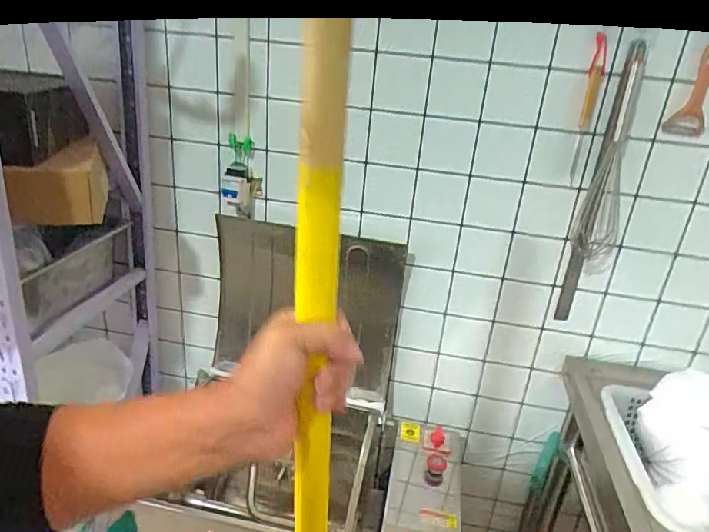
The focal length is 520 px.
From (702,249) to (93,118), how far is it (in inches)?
46.00

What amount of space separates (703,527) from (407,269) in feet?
2.134

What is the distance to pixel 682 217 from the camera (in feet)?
3.255

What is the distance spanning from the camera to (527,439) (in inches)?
48.35

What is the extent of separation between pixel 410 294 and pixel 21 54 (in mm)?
857

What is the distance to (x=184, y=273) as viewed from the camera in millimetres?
1207

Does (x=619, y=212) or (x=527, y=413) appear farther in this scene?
(x=527, y=413)

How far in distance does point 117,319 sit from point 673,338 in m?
1.246

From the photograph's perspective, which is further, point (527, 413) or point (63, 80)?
point (527, 413)

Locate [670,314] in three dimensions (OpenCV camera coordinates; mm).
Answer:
(650, 100, 1078)

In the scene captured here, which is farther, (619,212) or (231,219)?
(231,219)

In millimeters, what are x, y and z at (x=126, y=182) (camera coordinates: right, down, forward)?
(-475, -174, 1092)

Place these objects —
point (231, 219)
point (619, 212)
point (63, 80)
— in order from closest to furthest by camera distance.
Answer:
point (63, 80) → point (619, 212) → point (231, 219)

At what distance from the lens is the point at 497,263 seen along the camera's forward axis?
1.044 meters

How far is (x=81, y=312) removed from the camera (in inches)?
49.18

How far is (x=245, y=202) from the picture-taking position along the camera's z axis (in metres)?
1.060

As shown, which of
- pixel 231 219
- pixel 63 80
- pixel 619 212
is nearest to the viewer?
pixel 63 80

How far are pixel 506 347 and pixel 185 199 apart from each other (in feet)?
2.497

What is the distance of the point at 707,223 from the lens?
3.273 feet

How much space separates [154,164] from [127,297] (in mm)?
336

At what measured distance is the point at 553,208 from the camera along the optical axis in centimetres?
100.9

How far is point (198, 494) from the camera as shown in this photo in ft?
3.689

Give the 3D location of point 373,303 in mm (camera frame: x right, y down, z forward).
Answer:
(37, 73, 1023)
